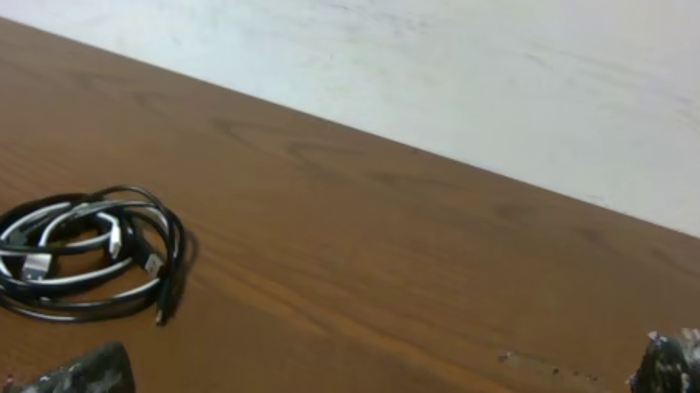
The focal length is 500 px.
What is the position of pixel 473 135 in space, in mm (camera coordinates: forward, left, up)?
(590, -146, 72)

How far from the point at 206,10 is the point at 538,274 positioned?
0.499 meters

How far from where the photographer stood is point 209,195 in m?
0.451

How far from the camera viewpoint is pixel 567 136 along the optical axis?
55.5 centimetres

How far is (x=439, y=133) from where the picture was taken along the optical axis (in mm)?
604

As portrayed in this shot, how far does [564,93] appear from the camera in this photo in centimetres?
53.7

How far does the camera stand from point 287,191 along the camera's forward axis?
1.579 ft

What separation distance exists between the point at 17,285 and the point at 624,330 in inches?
16.90

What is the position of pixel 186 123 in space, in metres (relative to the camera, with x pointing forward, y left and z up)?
(0.568, 0.180, 0.081)

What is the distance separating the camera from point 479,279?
41.3cm

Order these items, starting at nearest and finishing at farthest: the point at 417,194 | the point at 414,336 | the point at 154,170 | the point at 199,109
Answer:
1. the point at 414,336
2. the point at 154,170
3. the point at 417,194
4. the point at 199,109

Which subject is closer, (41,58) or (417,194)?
(417,194)

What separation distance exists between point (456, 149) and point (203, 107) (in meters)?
0.305

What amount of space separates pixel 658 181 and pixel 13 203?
622 millimetres

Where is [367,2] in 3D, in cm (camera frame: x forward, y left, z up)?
(56.6, -2.1, 21.6)

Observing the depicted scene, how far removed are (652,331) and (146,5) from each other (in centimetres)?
67.7

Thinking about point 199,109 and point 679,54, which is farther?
point 199,109

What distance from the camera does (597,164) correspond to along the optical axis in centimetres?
55.8

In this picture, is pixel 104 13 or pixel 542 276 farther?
pixel 104 13

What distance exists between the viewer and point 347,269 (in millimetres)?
395

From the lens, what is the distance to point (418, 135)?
61.2 cm

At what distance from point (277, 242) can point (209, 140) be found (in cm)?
18.7

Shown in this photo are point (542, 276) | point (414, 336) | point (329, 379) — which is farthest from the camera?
point (542, 276)
